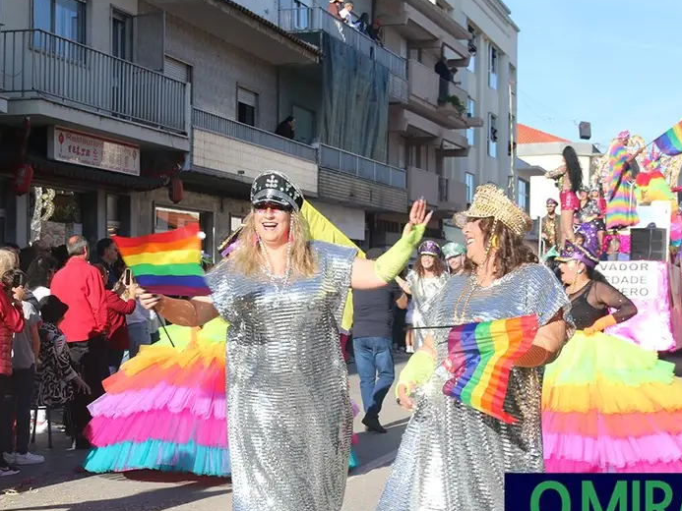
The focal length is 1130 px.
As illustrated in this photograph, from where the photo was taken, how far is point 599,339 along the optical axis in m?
8.65

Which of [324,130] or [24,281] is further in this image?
[324,130]

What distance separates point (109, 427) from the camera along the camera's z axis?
330 inches

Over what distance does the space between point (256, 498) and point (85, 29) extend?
1583cm

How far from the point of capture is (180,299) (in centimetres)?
533

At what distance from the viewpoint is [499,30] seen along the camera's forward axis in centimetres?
4874

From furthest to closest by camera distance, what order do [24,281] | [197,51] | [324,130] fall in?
[324,130] → [197,51] → [24,281]

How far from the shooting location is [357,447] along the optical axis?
9.88 meters

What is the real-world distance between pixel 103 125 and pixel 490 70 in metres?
32.5

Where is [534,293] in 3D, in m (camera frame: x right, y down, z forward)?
(0.77, 0.15, 4.59)

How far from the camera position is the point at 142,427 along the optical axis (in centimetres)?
826

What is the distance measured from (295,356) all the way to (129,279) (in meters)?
1.00

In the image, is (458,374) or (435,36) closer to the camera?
(458,374)

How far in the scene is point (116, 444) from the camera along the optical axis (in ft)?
27.4

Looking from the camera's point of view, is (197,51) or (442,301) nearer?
(442,301)

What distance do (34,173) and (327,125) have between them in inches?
460

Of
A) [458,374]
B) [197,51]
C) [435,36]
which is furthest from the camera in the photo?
[435,36]

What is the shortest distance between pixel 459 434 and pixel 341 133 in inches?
991

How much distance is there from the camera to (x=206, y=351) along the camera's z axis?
333 inches

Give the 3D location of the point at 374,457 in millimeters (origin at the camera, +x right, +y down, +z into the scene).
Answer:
(276, 1679, 9416)

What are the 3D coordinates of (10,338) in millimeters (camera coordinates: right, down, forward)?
(-2497, 628, 8387)

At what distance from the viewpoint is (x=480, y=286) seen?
4.72m

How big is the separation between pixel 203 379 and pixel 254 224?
3294 millimetres
